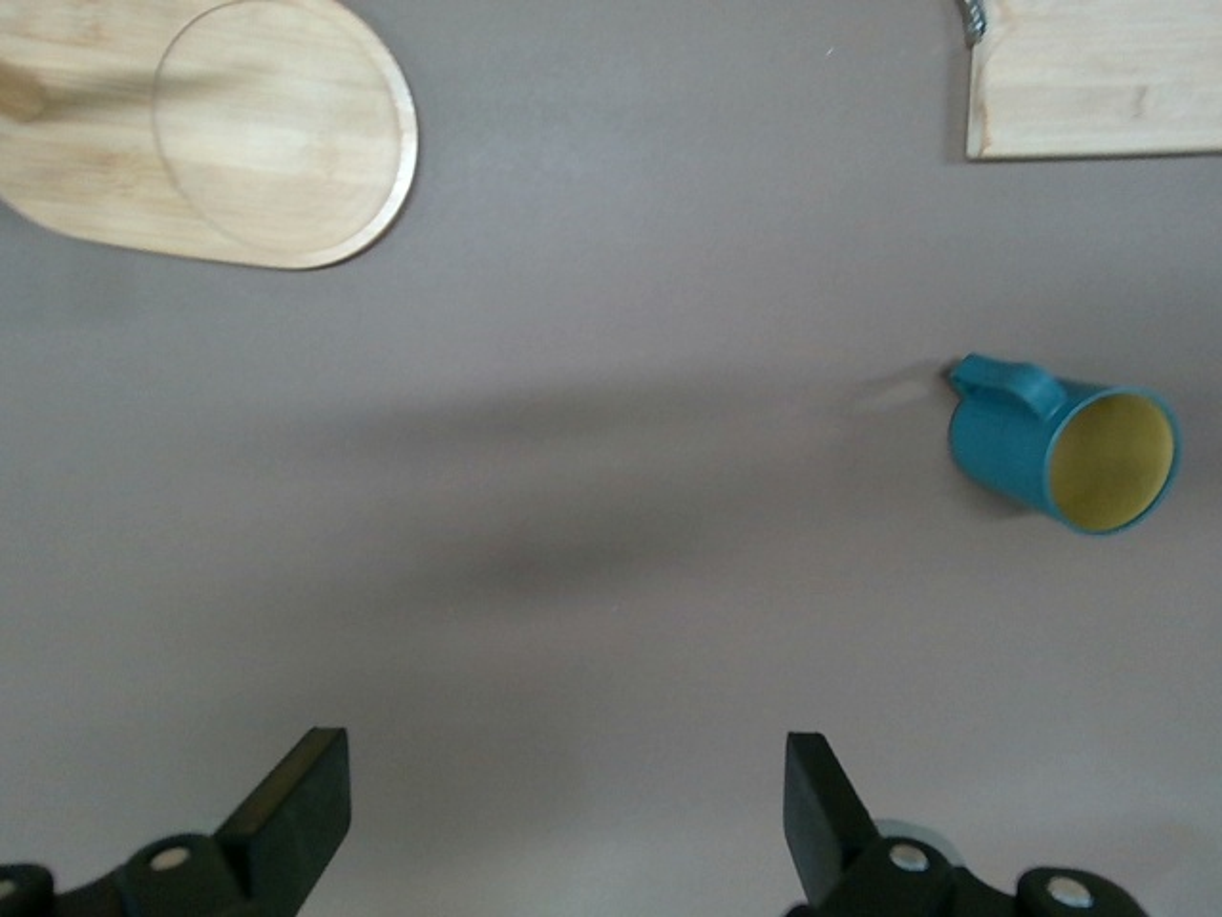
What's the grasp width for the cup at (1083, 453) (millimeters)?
Roughly 73 mm

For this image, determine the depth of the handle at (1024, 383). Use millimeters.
Roughly 388 mm

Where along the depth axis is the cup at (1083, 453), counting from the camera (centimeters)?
Roughly 44.1 cm

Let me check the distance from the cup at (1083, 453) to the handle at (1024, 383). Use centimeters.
Roughly 9.2 cm

